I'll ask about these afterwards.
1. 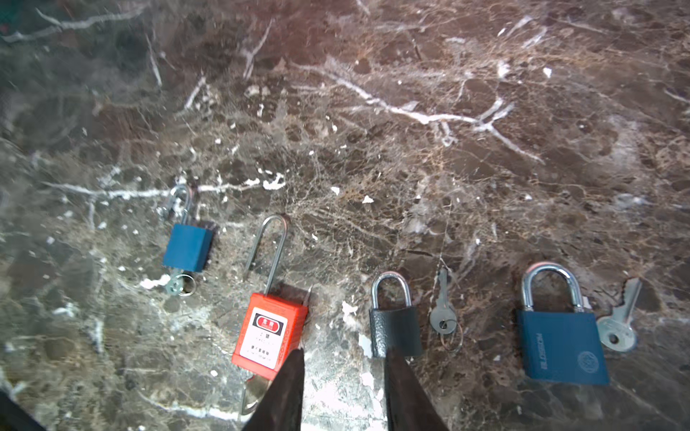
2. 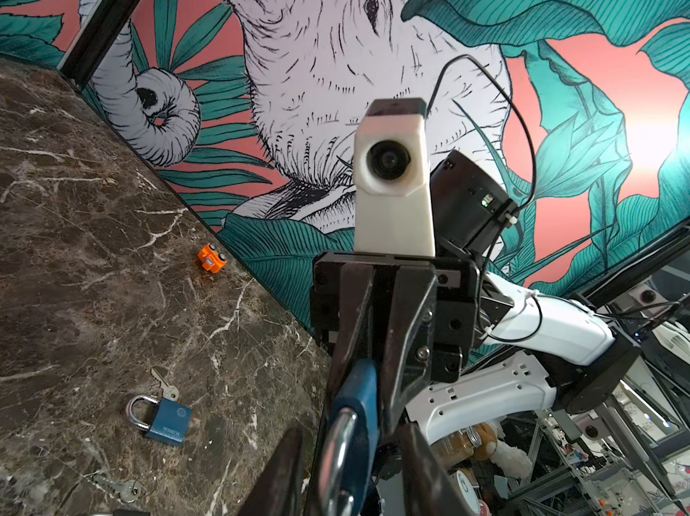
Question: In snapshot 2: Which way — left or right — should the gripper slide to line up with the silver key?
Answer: left

